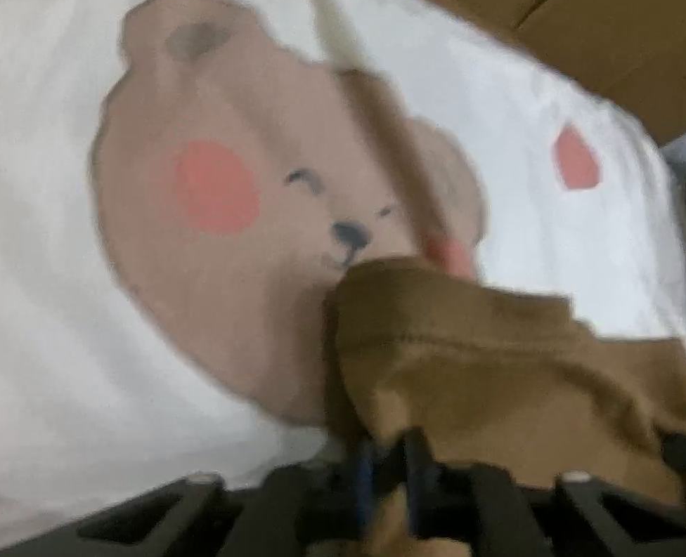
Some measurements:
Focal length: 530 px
Input: need distance the point at column 646, row 127 to the point at column 587, row 402
Give it in m. Just the number.
Output: 0.405
Input: The point at column 610, row 519 or the point at column 173, row 67: which one is farther away from the camera?
Output: point at column 173, row 67
Input: If you stretched a string from the point at column 242, row 283 straight to the point at column 162, row 73, how long would it be? Give it in m. Just the number.
Output: 0.095
Input: Kindly provide the distance between the point at column 515, row 201 and the point at column 173, row 67. Give it in m. Just the number.
Output: 0.201
Input: Farther one, the point at column 646, row 127 or the point at column 242, row 283?
Output: point at column 646, row 127
Input: If I'm looking through this camera, how far away is the point at column 162, row 73? Give it in m. Just the number.
Output: 0.190
Input: closest to cam between the point at column 587, row 402 and the point at column 515, row 201?
Output: point at column 587, row 402
